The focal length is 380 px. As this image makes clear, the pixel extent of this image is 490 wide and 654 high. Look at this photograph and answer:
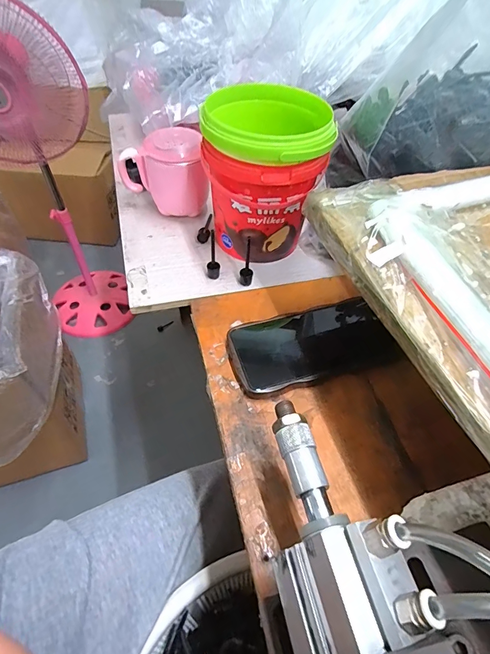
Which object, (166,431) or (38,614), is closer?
(38,614)

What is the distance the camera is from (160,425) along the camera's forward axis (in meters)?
1.12

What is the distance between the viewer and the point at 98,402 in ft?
3.75

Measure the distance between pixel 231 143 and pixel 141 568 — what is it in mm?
427

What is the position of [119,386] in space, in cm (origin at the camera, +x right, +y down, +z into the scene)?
(-38.6, 18.4, 117.3)

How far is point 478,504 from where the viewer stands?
245mm

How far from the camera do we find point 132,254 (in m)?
0.46

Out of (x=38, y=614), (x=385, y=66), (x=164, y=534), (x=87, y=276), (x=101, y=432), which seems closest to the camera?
(x=38, y=614)

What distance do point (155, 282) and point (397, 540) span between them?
0.35 meters

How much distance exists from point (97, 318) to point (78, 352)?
0.14m

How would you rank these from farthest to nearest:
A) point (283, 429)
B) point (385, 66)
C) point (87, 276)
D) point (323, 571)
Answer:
point (87, 276), point (385, 66), point (283, 429), point (323, 571)

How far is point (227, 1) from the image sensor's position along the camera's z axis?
1.976ft

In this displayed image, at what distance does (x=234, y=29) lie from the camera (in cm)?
57.9

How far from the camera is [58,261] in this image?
145.1 centimetres

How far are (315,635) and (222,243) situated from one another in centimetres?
38.0

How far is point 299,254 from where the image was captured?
1.583 feet

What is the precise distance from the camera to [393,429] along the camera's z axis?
329mm

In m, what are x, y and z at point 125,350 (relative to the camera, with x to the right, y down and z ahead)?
(-0.390, 0.078, 1.242)

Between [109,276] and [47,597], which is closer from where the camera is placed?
[47,597]

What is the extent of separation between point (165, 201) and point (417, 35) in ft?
1.16

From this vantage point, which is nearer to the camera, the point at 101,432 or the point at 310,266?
the point at 310,266

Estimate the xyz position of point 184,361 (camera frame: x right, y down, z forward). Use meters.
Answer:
(-0.191, 0.109, 1.209)

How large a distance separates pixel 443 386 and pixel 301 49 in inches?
16.63
